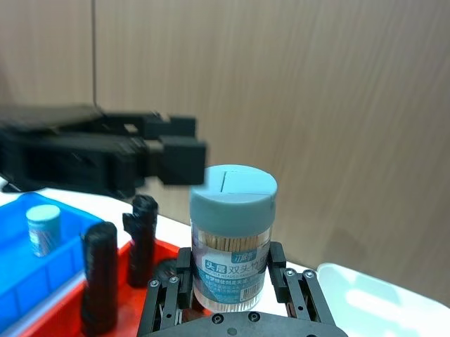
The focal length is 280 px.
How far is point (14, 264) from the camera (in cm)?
46.4
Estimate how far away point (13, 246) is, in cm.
49.6
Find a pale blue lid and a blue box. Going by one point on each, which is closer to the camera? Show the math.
Pale blue lid: pixel (233, 205), depth ≈ 12.0 cm
Blue box: pixel (30, 277), depth ≈ 37.4 cm
Depths: 12.0 < 37.4
Closer: pale blue lid
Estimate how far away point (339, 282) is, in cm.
42.4
